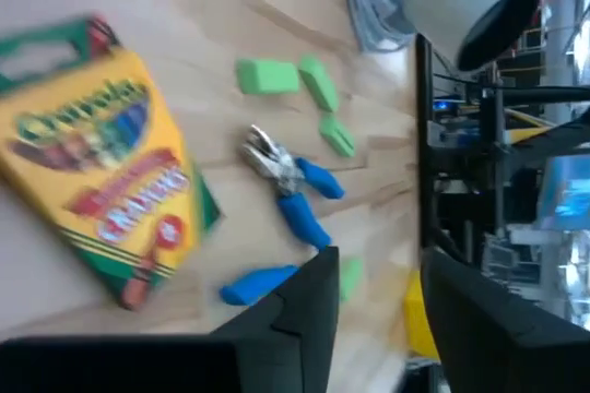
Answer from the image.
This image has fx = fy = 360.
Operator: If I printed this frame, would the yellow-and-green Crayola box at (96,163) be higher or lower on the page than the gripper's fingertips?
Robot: higher
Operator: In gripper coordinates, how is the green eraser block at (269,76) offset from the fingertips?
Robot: 6.6 cm to the left, 5.2 cm up, 16.6 cm forward
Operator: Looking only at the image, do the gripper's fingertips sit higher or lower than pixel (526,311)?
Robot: higher
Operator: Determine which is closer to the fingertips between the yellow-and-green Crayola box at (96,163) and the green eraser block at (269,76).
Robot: yellow-and-green Crayola box
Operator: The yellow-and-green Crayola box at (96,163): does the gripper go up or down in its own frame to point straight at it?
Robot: up
